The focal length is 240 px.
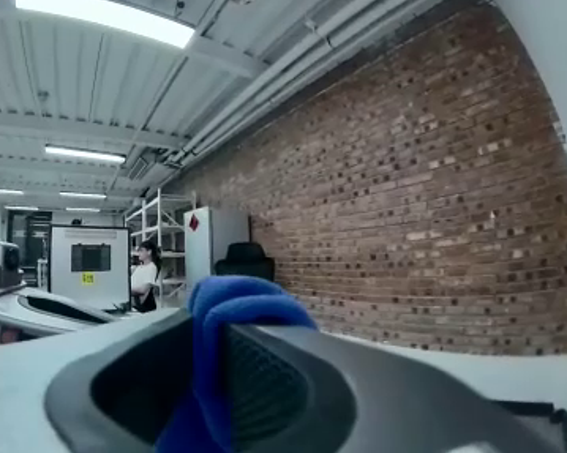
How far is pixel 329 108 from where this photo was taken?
6.390 feet

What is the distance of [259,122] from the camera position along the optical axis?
254.7 cm

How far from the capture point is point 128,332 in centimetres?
7.2

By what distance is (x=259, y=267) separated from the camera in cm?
207.2

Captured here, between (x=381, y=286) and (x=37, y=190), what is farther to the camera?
(x=37, y=190)

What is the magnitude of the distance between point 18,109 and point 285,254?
371.2cm

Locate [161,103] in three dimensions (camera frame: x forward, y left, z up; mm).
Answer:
(2382, 1413, 1508)

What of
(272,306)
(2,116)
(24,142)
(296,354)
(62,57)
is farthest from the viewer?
(24,142)

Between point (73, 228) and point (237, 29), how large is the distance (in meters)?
1.988

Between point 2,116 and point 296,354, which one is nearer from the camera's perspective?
point 296,354

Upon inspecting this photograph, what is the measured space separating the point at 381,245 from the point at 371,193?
0.371 m

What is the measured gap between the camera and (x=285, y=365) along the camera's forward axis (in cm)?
7.2

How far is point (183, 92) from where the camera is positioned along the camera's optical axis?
2283 mm

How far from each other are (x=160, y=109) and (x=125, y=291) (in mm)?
2470

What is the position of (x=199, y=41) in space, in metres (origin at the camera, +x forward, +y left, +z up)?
(1.547, 0.606, 1.544)

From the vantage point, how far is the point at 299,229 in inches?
88.07

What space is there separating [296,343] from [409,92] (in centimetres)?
191.8

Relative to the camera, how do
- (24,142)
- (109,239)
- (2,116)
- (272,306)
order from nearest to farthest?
1. (272,306)
2. (109,239)
3. (2,116)
4. (24,142)

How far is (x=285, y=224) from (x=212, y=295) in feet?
7.402

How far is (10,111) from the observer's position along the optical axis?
4.795ft

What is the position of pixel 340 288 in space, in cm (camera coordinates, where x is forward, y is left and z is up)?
(196.2, -45.8, -48.6)

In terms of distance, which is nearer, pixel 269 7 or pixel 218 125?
pixel 269 7

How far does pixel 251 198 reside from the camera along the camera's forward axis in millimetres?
2673
